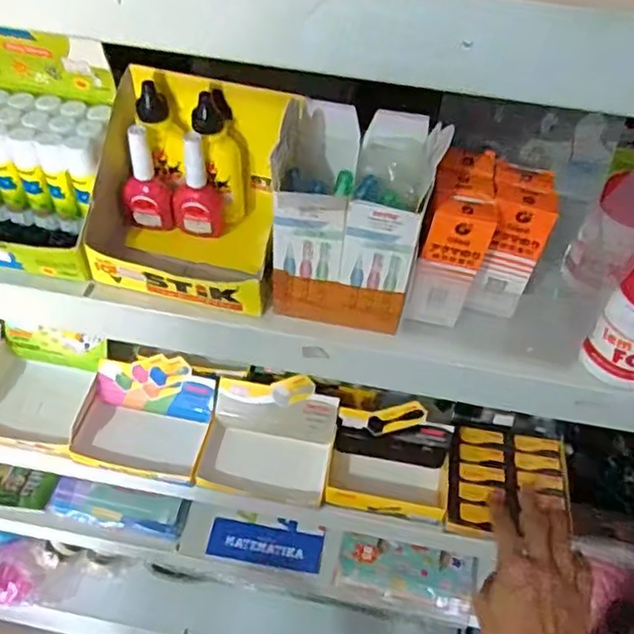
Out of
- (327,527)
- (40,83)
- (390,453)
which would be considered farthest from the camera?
(327,527)

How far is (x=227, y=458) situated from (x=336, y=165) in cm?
40.3

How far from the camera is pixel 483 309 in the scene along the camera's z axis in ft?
1.584

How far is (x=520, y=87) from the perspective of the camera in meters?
0.297

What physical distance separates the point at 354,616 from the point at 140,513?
440 mm

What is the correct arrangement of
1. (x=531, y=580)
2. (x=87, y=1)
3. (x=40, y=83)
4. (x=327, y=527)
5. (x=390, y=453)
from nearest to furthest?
(x=87, y=1), (x=40, y=83), (x=531, y=580), (x=390, y=453), (x=327, y=527)

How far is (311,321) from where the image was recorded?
0.481 meters

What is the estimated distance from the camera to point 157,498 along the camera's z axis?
0.929m

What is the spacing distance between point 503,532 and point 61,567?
793 mm

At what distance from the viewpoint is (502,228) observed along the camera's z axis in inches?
16.98

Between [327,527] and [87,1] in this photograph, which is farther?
[327,527]

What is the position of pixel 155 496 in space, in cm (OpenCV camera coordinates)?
(-23.0, 25.5, 93.0)

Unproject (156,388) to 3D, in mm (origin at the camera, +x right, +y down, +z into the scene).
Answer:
(-180, 79, 732)

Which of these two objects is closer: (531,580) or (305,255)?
(305,255)

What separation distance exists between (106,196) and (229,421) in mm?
324

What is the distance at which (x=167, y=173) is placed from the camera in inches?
19.85

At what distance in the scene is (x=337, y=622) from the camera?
3.680ft

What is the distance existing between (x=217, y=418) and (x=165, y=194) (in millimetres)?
309

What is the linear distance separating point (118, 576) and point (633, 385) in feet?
3.175

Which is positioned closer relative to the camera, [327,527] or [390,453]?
[390,453]

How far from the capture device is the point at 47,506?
0.927 meters

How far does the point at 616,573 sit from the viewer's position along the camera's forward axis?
791mm

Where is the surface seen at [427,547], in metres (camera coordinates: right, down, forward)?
(0.151, 0.314, 0.895)
